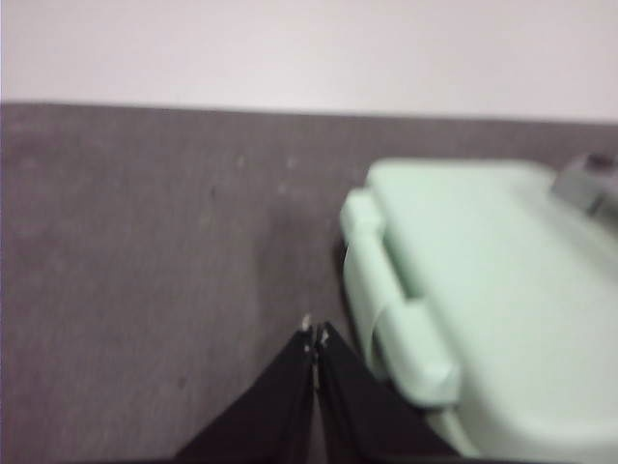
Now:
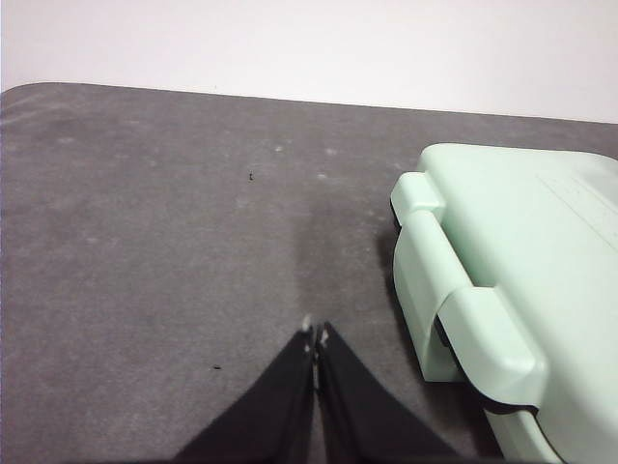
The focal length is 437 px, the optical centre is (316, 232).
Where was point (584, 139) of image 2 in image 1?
[531, 140]
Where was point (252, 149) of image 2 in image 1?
[215, 164]
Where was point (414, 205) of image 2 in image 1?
[358, 224]
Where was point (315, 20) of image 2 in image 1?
[271, 35]
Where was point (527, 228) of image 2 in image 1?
[454, 242]
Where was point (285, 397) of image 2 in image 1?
on the gripper
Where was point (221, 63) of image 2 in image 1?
[182, 78]
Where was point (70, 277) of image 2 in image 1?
[40, 304]
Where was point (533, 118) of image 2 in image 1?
[484, 120]
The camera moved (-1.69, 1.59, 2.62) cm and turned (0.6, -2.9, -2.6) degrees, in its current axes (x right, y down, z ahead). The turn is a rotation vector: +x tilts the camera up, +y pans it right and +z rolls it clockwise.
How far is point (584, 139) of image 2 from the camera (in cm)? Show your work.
Match in image 1: (531, 140)
Lens distortion: small
Corrected for the turn = (531, 140) rotated by (-0.6, 2.9, 2.6) degrees = (563, 153)
Parallax in x = 563 − 584 = -21 px
Pixels from centre = 563 − 316 = 247 px
Depth = (focal length × move right − pixels from centre × move ahead) ÷ parallax = (437 × (-1.69) − 247 × 2.62) ÷ (-21) = (-738.53 − 647.14) ÷ (-21) = -1385.67 ÷ (-21) = 66.0 cm
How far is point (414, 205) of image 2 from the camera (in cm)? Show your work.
Match in image 1: (358, 224)
Lens distortion: small
Corrected for the turn = (358, 224) rotated by (-0.6, 2.9, 2.6) degrees = (381, 231)
Parallax in x = 381 − 414 = -33 px
Pixels from centre = 381 − 316 = 65 px
Depth = (focal length × move right − pixels from centre × move ahead) ÷ parallax = (437 × (-1.69) − 65 × 2.62) ÷ (-33) = (-738.53 − 170.3) ÷ (-33) = -908.83 ÷ (-33) = 27.5 cm
